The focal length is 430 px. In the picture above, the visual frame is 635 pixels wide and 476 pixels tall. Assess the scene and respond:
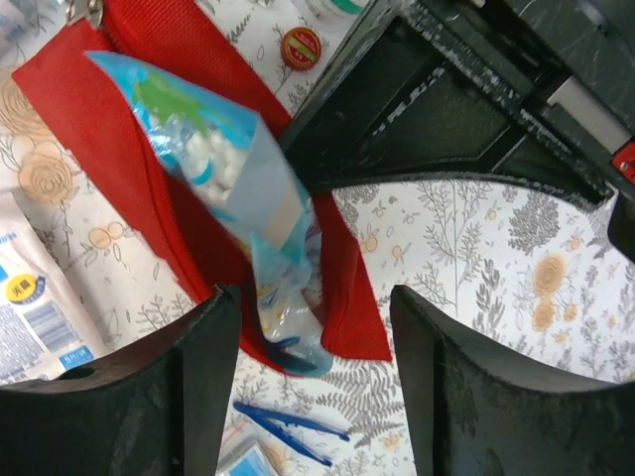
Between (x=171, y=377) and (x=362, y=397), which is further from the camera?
(x=362, y=397)

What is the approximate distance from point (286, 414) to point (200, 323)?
250 mm

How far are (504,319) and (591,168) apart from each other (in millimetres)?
294

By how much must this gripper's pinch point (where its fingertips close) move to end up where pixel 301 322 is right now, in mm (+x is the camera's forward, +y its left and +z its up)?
(21, 6, -14)

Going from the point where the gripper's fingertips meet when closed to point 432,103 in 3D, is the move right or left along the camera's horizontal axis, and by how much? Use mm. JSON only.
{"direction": "right", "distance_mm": 38}

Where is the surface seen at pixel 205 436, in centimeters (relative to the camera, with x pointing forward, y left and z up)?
(10.1, 2.7, -4.7)

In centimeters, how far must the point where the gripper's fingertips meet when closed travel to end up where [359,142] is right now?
5.5

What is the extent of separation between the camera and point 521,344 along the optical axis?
413 mm

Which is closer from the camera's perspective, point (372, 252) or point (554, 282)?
point (372, 252)

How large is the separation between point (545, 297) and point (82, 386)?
434 millimetres

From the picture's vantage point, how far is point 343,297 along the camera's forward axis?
0.175 meters

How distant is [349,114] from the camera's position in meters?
0.144

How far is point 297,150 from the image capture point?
152 millimetres

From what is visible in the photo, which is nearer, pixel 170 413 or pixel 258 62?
pixel 170 413

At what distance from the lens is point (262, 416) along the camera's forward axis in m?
0.318

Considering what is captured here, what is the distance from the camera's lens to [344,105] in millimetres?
142

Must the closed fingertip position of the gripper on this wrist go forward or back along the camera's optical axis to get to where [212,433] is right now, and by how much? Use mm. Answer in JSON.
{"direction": "back", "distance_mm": 41}

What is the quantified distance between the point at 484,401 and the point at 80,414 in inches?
2.17

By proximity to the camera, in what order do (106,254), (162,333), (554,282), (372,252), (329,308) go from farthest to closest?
(554,282) > (372,252) > (106,254) > (329,308) > (162,333)

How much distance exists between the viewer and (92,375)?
0.239 ft

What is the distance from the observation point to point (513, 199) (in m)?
0.372

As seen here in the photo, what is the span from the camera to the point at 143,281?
0.882ft

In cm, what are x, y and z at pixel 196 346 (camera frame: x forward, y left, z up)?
(9.6, 2.7, -2.4)

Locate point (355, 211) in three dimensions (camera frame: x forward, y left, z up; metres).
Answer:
(0.316, -0.028, 0.019)

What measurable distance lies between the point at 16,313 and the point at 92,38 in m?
0.166

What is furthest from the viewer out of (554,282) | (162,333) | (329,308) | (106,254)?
(554,282)

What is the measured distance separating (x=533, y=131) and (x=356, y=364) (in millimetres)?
254
